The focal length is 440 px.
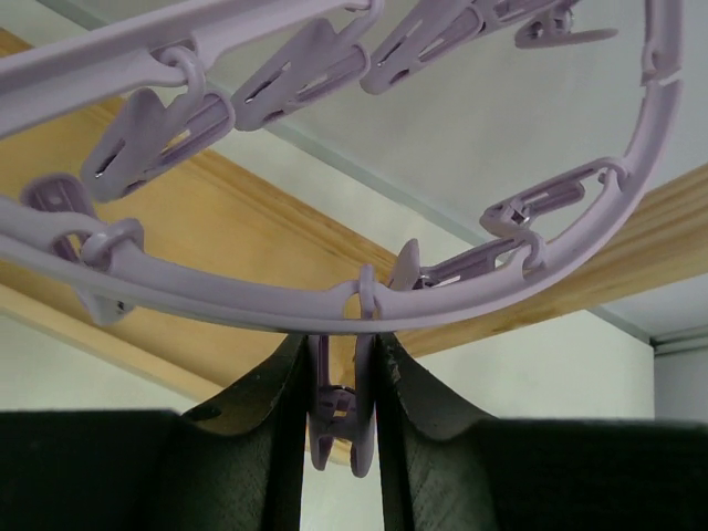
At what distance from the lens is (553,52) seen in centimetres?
40.8

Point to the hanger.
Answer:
(221, 290)

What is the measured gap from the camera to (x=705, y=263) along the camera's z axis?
6.93 inches

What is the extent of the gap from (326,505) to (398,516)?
41.6 centimetres

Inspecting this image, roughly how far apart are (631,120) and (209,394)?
49.5 centimetres

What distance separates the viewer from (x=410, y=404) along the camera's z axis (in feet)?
0.267

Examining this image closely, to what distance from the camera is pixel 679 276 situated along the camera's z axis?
18.6 cm

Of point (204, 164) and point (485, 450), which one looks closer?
point (485, 450)

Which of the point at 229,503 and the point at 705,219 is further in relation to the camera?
the point at 705,219

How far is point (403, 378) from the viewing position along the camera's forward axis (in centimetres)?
9.5

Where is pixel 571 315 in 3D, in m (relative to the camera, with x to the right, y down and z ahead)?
(0.344, 0.074, 0.682)

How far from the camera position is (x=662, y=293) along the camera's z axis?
2.167ft

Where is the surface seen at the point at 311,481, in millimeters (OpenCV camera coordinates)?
(-44, 221, 447)

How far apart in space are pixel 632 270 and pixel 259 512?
20.0cm

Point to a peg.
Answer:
(335, 427)

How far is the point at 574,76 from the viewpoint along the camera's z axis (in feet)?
1.380

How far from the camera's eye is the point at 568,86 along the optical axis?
43.1cm

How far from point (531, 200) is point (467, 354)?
1.513 ft

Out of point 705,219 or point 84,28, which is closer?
point 705,219
